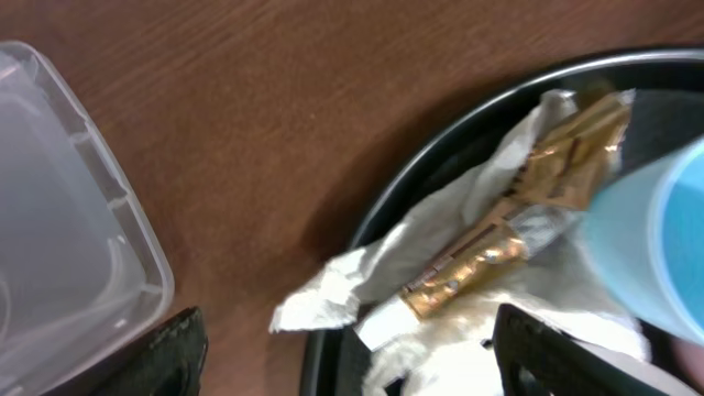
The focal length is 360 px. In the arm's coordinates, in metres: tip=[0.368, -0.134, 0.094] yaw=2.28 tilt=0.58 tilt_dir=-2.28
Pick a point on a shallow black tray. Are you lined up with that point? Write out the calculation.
Shallow black tray: pixel (646, 67)
Spot straight below the gripper: (366, 289)
Gap right in the image ≈ 0.143 m
Gap up in the image ≈ 0.113 m
Image right, in the arm's axes = (cos(yaw), sin(yaw)) = (cos(2.28), sin(2.28)) = (-0.651, 0.759)
Image up, in the arm's axes = (-sin(yaw), cos(yaw)) = (-0.759, -0.651)
Move = gap right × image right + gap up × image up = 0.143 × (-0.651, 0.759) + 0.113 × (-0.759, -0.651) = (-0.179, 0.035) m
Goal = tip + move = (0.368, -0.134) + (-0.179, 0.035) = (0.189, -0.099) m
Distance to move = √((-0.179)² + 0.035²) = 0.182 m
Lined up (within 0.02 m)? 0.182 ≥ 0.02, so no
